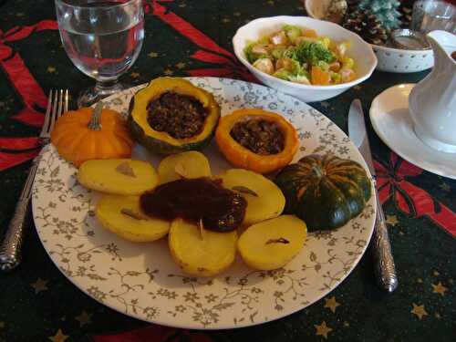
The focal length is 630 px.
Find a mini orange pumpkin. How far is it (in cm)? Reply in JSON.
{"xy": [249, 155], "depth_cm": 55.4}
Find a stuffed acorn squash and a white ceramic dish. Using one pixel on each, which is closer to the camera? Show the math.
Stuffed acorn squash: pixel (172, 116), depth ≈ 58.1 cm
White ceramic dish: pixel (153, 261), depth ≈ 48.9 cm
Comparison: 48.9 < 58.1
Closer to the camera: white ceramic dish
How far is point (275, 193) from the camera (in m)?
0.52
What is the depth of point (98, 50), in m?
0.60
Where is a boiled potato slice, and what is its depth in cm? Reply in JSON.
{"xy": [118, 176], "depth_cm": 51.8}
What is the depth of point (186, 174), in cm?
52.8
